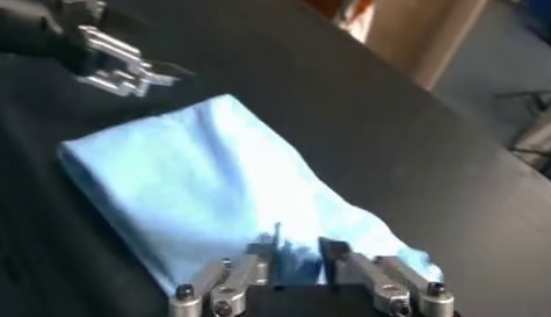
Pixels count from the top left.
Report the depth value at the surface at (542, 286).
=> 386 mm.
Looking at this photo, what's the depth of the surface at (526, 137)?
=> 2278 mm.
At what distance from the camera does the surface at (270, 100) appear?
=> 478 mm.
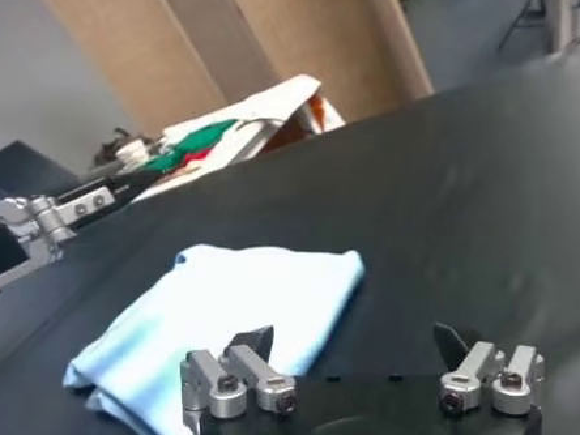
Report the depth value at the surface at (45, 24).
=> 3322 mm.
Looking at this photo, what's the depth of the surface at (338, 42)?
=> 1975 mm.
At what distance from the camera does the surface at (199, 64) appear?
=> 2401 mm.
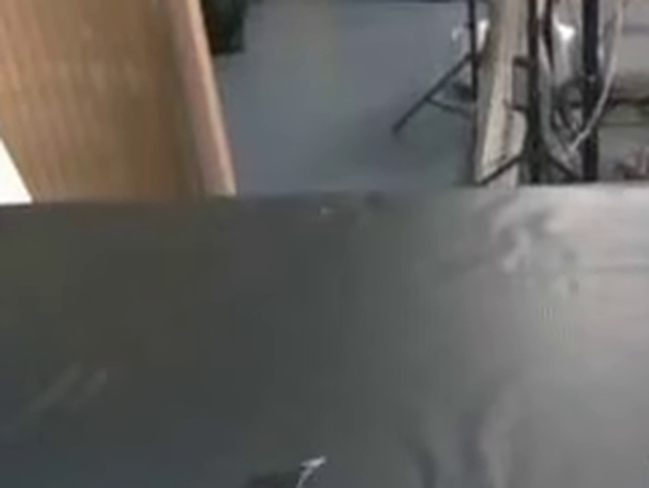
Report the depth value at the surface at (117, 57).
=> 2115 mm.
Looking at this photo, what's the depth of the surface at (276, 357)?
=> 446 mm.
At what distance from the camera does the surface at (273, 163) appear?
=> 3252 mm.
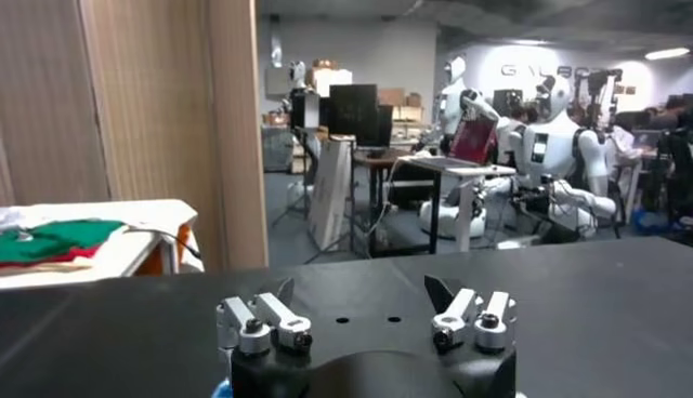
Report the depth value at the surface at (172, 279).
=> 471 mm.
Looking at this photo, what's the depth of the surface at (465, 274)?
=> 618 mm.
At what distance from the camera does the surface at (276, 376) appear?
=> 138 mm.
